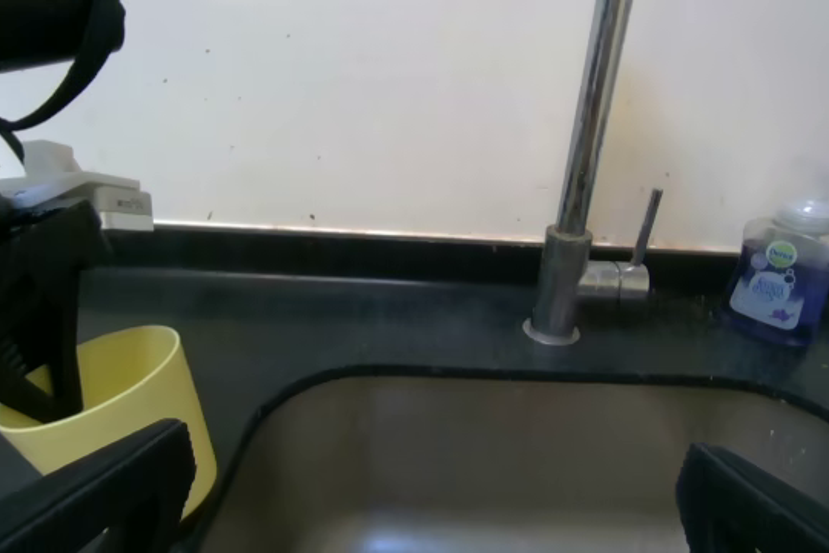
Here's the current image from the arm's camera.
I need to move sideways to line up with the chrome faucet at 588,169, and the move is eleven centimetres to the right.
The blue soap bottle at 789,277 is located forty-five centimetres from the end effector's fingertips.
The approach depth from the fingertips to the chrome faucet at 588,169 is about thirty centimetres.
